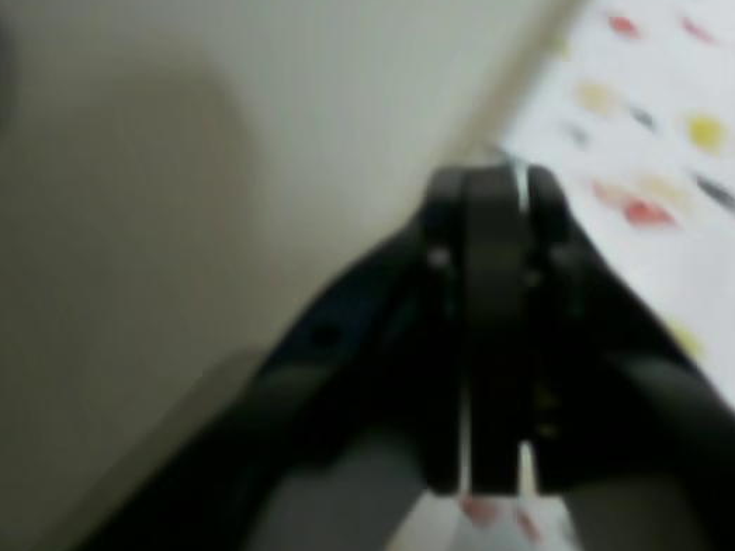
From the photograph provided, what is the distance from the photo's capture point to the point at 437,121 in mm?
226

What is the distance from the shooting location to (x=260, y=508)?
2.55 inches

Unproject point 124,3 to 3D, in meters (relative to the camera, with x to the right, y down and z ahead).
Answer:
(-0.074, -0.085, 0.251)

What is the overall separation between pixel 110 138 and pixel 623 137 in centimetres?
15.0

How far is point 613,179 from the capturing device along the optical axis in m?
0.21

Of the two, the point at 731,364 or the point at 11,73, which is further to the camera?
the point at 11,73

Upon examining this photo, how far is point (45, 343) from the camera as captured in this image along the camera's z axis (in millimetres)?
222

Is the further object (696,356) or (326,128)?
(326,128)

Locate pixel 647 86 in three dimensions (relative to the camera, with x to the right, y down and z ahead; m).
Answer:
(0.082, -0.056, 0.214)

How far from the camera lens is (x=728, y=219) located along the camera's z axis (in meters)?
0.20

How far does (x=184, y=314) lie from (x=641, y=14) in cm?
15.9

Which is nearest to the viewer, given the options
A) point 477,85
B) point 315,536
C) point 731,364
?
point 315,536

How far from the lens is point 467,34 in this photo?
0.23 m

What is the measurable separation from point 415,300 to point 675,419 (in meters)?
0.04

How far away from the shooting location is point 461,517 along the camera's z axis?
0.19m

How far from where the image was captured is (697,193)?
20.7cm

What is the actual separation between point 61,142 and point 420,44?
110mm

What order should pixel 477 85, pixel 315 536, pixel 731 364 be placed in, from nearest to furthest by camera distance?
pixel 315 536, pixel 731 364, pixel 477 85

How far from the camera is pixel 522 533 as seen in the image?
0.19 metres

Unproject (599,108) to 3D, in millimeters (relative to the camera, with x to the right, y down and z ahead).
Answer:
(67, -48, 212)

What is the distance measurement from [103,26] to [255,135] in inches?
2.44

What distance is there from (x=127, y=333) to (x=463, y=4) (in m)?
0.14

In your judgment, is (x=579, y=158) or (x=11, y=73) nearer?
(x=579, y=158)
